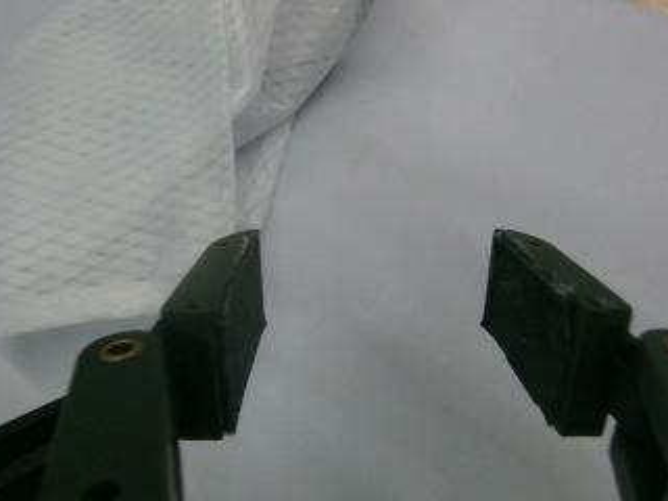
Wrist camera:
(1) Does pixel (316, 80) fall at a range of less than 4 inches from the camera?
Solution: No
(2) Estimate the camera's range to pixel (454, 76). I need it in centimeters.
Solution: 21.8 centimeters
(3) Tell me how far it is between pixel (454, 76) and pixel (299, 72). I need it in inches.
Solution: 3.0 inches
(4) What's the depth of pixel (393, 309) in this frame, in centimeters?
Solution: 15.5 centimeters
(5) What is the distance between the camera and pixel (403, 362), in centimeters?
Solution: 14.5 centimeters
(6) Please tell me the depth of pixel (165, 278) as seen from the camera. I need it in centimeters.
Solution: 15.4 centimeters
